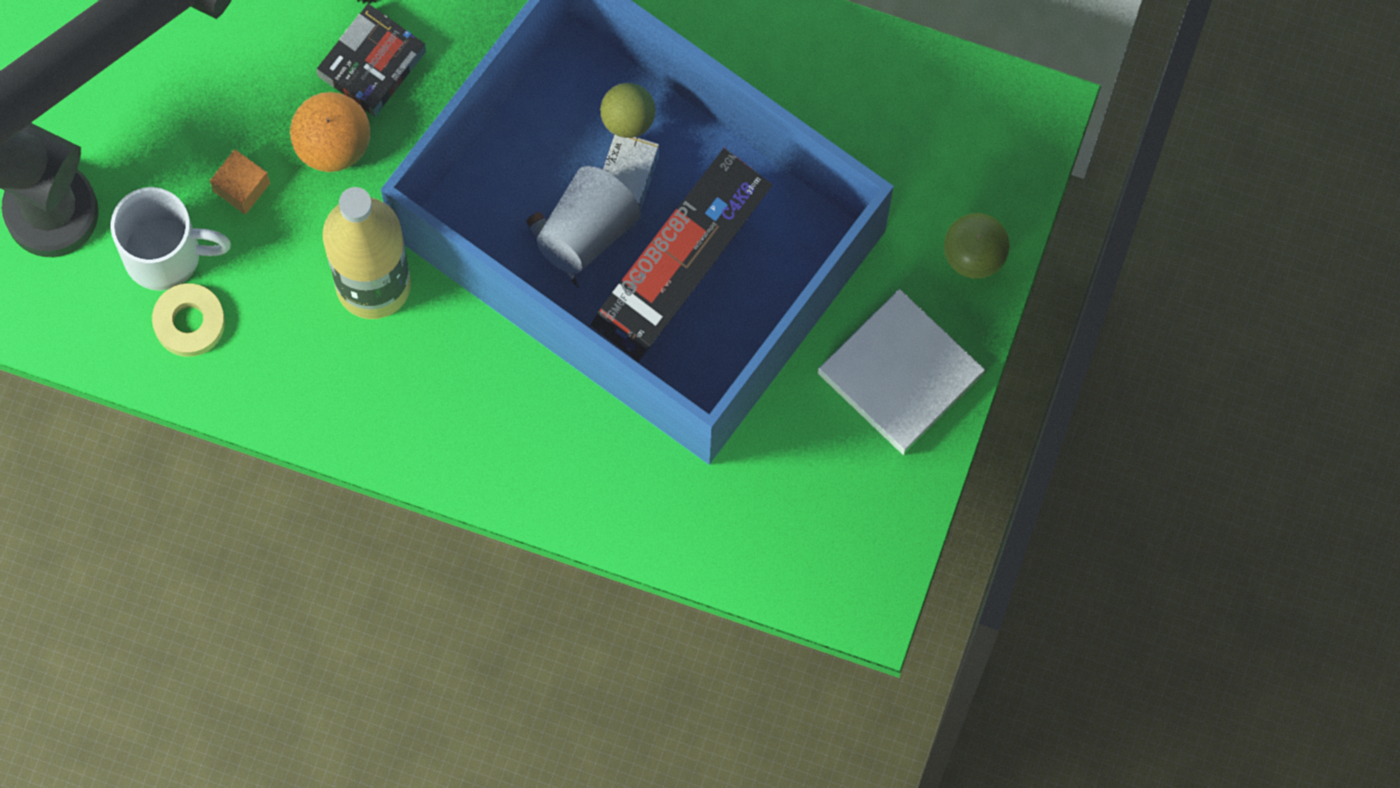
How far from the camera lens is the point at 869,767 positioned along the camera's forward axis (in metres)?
5.463

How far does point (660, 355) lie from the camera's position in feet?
15.742

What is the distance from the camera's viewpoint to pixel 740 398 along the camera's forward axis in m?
4.665

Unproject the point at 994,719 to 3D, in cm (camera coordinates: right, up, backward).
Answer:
(33.7, -37.3, -547.7)

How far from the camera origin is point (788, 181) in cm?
484.1

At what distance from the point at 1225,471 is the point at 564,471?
1.073 m

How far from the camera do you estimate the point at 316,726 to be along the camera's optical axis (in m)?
5.468

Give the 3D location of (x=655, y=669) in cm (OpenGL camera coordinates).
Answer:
(-5.1, -31.6, -548.7)

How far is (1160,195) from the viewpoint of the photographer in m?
5.622

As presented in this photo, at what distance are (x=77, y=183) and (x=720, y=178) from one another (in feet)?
2.160

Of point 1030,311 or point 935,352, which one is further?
point 1030,311

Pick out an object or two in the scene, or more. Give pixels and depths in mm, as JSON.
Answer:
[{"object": "cube", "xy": [239, 181], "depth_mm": 4796}]

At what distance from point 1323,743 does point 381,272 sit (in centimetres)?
141.5

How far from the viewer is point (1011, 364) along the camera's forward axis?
5.573 metres

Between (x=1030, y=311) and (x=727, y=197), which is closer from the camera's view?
(x=727, y=197)

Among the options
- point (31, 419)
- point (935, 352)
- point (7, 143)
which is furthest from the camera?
point (31, 419)

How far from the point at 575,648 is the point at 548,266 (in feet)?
2.604

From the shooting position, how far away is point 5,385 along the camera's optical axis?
5556 mm
